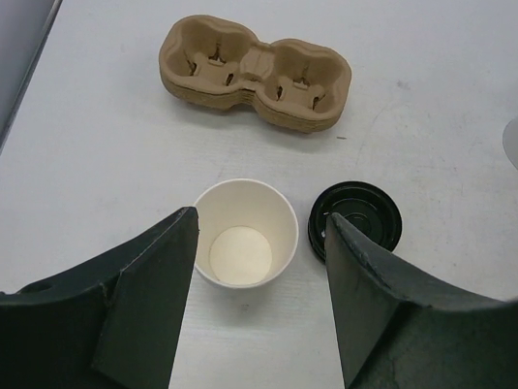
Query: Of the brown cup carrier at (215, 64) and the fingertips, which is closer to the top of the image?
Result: The brown cup carrier at (215, 64)
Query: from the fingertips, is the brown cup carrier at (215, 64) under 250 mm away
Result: No
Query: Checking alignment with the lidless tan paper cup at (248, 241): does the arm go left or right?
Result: Left
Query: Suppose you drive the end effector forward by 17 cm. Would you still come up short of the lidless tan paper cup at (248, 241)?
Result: No
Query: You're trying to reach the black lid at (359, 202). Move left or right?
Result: Right
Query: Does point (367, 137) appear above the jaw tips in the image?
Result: Yes
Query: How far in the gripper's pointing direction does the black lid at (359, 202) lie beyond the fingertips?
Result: ~14.9 cm
